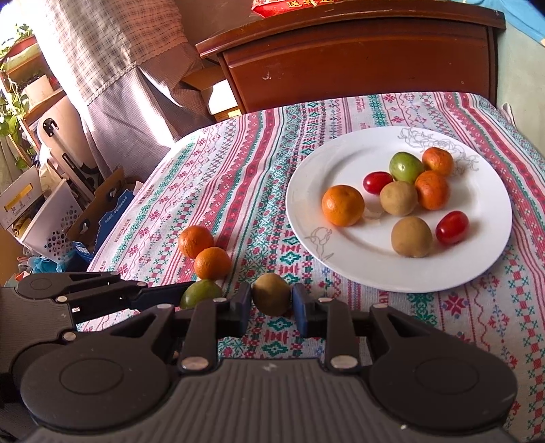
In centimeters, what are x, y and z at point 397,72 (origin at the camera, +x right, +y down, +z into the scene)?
(19.2, -23.4, 29.1)

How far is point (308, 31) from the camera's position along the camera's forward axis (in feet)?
0.924

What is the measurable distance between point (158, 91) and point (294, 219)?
50.9 centimetres

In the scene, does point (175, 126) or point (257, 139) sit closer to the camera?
point (257, 139)

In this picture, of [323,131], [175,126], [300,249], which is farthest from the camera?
[175,126]

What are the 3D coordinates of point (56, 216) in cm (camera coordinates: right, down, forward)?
(-60.6, -3.5, 53.1)

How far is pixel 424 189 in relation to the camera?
0.547ft

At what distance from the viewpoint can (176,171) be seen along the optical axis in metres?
0.380

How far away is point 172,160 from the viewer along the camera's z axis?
1.324ft

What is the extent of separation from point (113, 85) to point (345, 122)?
1.746 ft

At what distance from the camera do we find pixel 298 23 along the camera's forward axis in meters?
0.266

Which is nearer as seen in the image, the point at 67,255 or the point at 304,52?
the point at 304,52

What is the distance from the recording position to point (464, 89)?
0.263 m

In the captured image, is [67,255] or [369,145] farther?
[67,255]

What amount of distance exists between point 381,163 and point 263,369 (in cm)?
23.3

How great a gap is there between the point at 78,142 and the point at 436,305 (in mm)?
927

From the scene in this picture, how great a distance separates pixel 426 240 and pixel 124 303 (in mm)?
211

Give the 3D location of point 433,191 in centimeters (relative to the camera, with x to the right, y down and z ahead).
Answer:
(12.4, -2.8, 16.2)

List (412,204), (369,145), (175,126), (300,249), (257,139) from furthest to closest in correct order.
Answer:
(175,126), (257,139), (369,145), (300,249), (412,204)

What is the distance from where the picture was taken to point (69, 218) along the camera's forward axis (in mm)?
587

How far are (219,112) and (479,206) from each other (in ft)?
1.904

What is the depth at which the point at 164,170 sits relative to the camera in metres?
0.390

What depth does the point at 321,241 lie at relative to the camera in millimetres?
182
